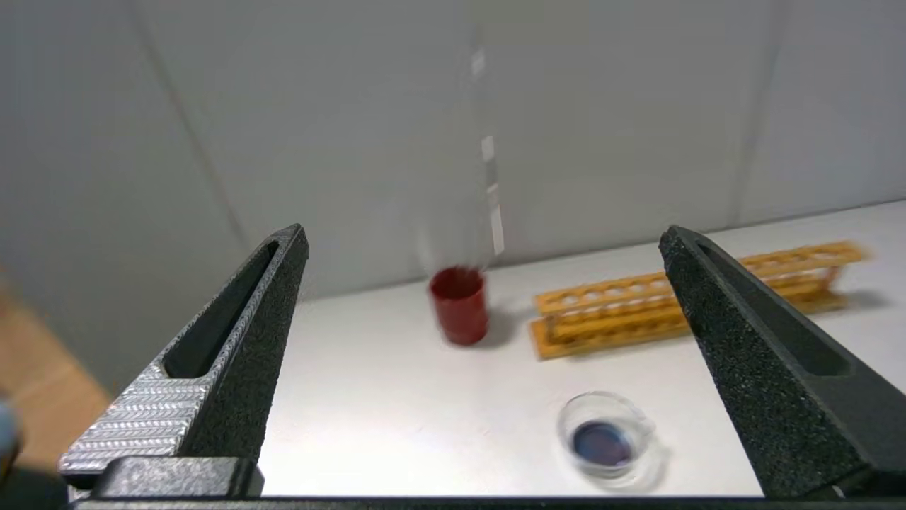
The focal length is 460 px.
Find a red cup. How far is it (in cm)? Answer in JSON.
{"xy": [457, 284], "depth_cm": 66.9}
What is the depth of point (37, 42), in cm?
56.8
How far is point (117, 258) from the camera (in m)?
0.74
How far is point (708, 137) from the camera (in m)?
0.69
